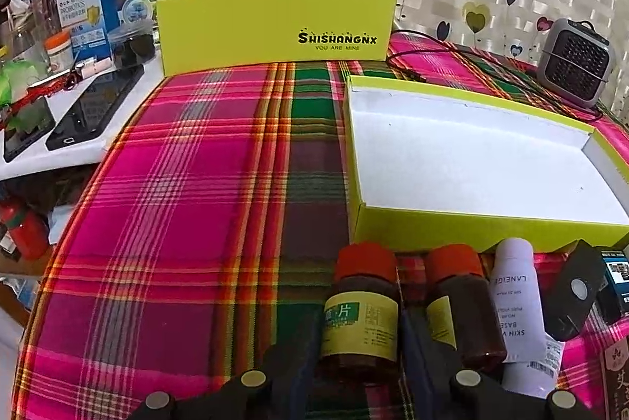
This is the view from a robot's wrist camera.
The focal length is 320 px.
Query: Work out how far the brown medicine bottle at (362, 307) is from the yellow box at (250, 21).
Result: 329 millimetres
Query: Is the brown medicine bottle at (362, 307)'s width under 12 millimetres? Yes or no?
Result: no
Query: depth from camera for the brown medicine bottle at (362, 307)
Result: 116 millimetres
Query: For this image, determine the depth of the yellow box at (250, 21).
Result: 285 millimetres
